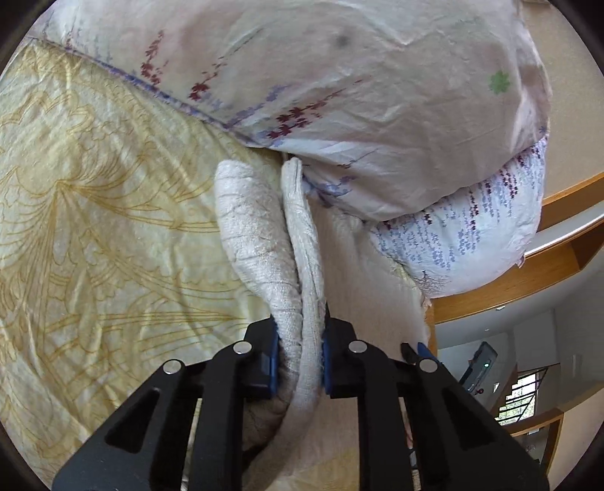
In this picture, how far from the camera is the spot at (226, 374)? 6.3 centimeters.
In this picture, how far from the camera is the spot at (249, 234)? 11.0 centimeters.
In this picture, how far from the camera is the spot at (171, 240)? 10.9 centimeters.
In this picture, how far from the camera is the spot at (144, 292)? 9.0 centimeters.
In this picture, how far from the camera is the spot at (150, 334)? 8.6 centimeters.
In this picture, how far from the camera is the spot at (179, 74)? 9.3 centimeters.
